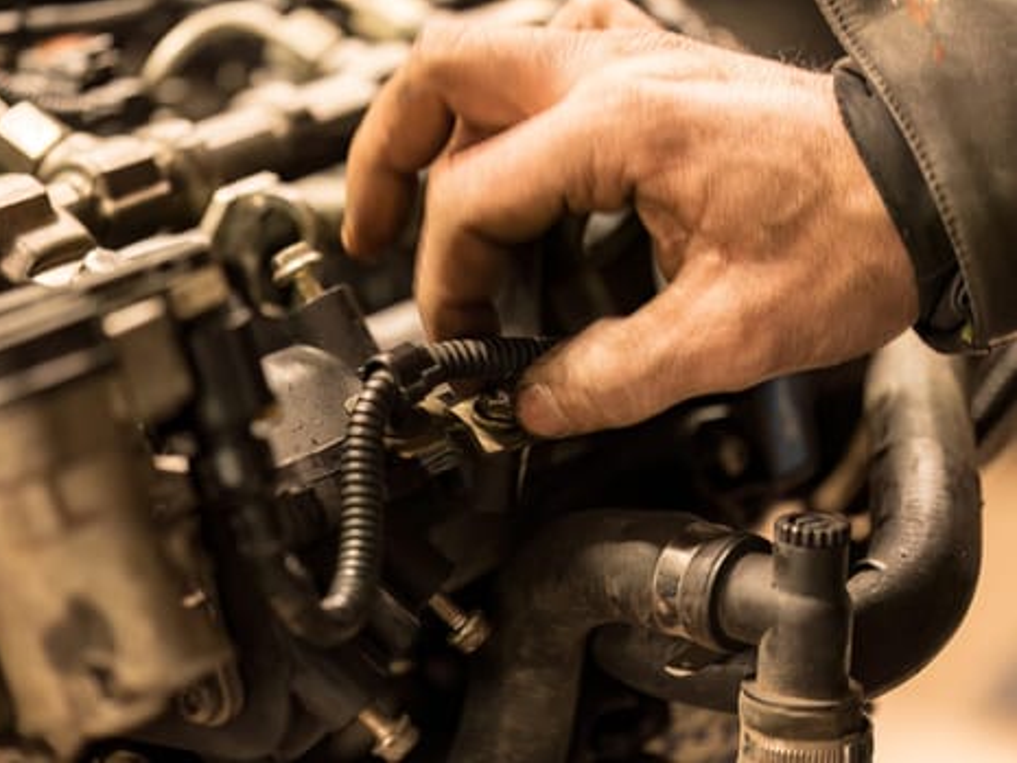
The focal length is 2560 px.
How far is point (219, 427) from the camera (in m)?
0.652
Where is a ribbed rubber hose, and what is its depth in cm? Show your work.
Pixel: (375, 460)
Edge pixels: (322, 608), (469, 339)
Size in the image = √((469 - 322)² + (608 - 339)²) = 307 px
Actual size ≈ 8.3 cm
Distance = focal length × actual size / size in the image = 2560 × 8.3 / 307 = 69.2 cm
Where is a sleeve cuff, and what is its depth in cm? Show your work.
Pixel: (908, 210)
Edge pixels: (845, 60), (963, 348)
Size in the image = √((963 - 845)² + (348 - 60)²) = 311 px
Actual size ≈ 9.3 cm
Distance = focal length × actual size / size in the image = 2560 × 9.3 / 311 = 76.6 cm
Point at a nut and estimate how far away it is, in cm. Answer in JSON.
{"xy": [25, 138], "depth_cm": 89.6}
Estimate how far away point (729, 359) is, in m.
0.763
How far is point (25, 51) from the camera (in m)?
1.160
